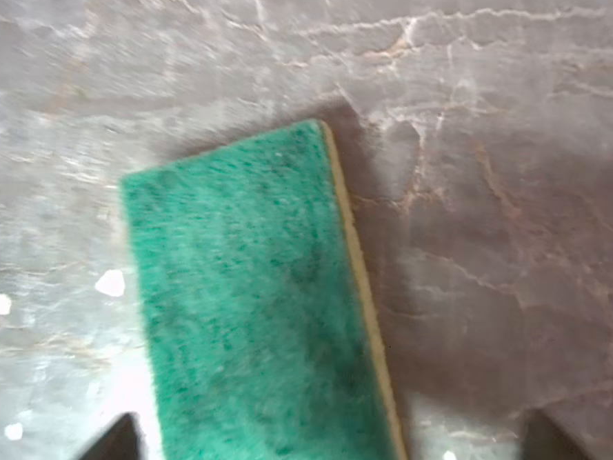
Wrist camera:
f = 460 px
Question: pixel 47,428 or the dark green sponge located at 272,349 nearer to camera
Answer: The dark green sponge located at 272,349

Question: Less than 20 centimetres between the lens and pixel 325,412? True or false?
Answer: True

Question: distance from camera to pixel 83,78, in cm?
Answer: 17.9 centimetres

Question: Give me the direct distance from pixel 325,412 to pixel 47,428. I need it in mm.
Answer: 110 millimetres

